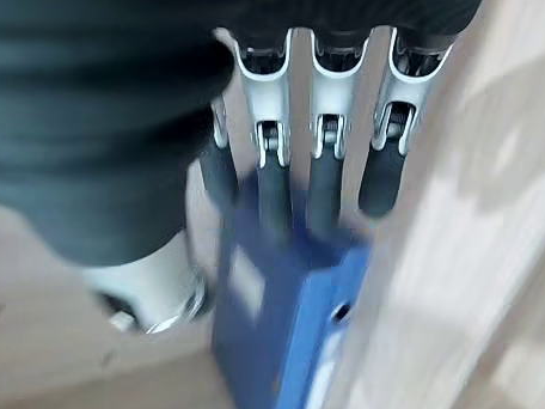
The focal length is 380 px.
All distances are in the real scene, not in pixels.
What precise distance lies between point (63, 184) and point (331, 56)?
0.08 m

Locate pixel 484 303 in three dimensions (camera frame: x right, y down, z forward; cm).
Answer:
(16.2, 7.5, 29.0)

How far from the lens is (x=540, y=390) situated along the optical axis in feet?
1.99

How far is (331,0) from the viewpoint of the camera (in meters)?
0.07

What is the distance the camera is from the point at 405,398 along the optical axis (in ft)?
1.19

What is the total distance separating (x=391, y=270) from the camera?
0.36 m

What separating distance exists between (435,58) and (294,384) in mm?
403

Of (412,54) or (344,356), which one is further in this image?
(344,356)

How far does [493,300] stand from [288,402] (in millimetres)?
265

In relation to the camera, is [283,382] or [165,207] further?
[283,382]

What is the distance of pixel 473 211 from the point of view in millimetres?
290

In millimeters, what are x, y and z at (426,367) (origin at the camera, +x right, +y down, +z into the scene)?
(139, 148, 339)

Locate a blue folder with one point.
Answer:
(293, 340)

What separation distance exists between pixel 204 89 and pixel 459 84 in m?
0.28

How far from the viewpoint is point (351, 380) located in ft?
1.37

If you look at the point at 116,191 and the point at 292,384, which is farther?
the point at 292,384

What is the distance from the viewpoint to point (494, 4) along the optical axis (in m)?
0.26

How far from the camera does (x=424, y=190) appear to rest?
0.32m
